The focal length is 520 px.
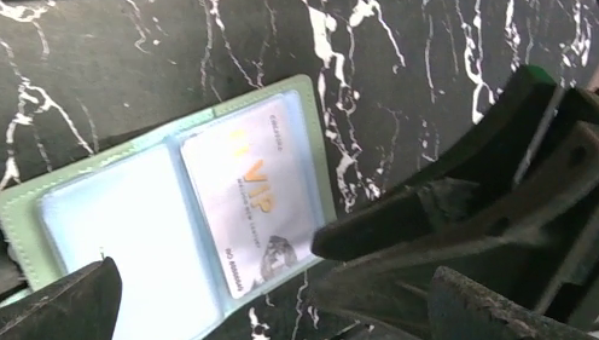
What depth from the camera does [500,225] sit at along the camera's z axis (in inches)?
7.16

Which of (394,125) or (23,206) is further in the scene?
(394,125)

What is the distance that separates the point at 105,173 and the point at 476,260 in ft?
0.472

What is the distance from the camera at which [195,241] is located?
238mm

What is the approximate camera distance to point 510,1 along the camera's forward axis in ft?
1.278

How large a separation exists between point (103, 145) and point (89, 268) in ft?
0.327

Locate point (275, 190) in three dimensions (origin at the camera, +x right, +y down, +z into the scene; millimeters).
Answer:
(-12, 11, 263)

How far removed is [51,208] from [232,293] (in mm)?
101

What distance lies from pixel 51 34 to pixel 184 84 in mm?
59

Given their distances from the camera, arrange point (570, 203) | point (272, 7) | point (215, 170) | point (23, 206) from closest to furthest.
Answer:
point (570, 203), point (23, 206), point (215, 170), point (272, 7)

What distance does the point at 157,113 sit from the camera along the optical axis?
0.230m

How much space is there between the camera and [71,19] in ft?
0.662

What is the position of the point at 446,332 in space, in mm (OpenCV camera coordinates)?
(37, 41, 130)

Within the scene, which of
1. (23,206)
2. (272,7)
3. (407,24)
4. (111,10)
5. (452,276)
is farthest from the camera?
(407,24)

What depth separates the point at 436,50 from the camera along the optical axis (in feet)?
1.131

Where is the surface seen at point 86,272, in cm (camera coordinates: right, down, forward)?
(-5.2, 2.5, 12.5)

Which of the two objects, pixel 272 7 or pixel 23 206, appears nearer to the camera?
pixel 23 206

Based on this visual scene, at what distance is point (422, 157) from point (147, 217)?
7.83 inches

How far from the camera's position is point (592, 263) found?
174 mm

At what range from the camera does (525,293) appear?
189 millimetres

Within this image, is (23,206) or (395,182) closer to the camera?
(23,206)

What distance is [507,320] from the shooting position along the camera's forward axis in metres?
0.099
